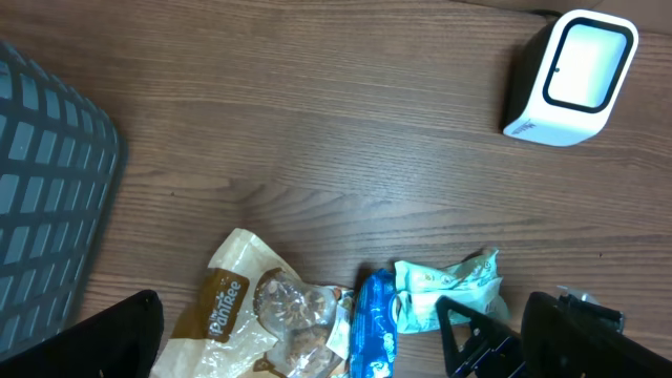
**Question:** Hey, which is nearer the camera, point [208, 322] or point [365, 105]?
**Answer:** Going with point [208, 322].

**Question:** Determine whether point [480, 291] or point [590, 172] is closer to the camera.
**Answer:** Point [480, 291] is nearer the lens.

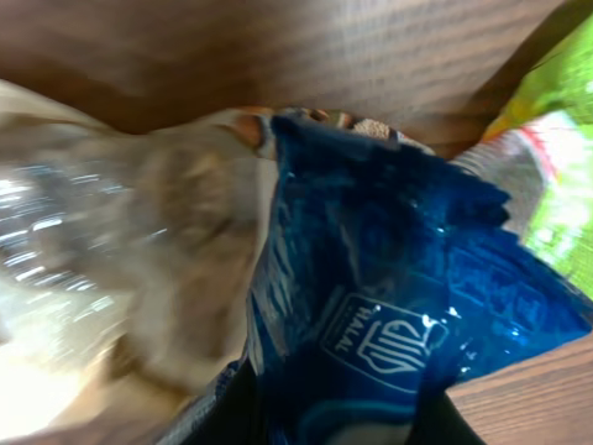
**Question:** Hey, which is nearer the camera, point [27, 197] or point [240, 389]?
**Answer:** Going with point [240, 389].

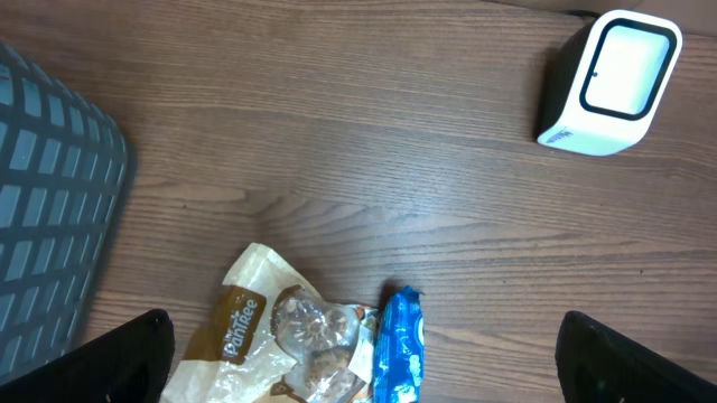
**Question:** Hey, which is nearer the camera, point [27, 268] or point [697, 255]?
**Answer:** Going with point [27, 268].

